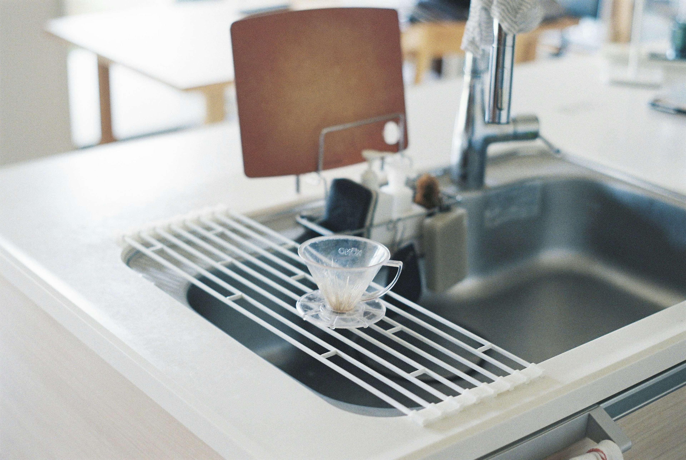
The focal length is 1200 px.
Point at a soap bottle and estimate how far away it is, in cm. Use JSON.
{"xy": [398, 185], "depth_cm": 157.5}
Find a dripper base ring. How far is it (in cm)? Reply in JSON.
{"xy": [337, 319], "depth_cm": 124.9}
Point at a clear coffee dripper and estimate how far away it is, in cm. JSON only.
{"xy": [344, 280], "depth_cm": 124.5}
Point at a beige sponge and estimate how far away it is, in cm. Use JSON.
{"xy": [445, 249], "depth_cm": 156.6}
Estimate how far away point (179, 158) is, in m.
1.765
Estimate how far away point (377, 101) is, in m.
1.627
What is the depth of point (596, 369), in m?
1.203
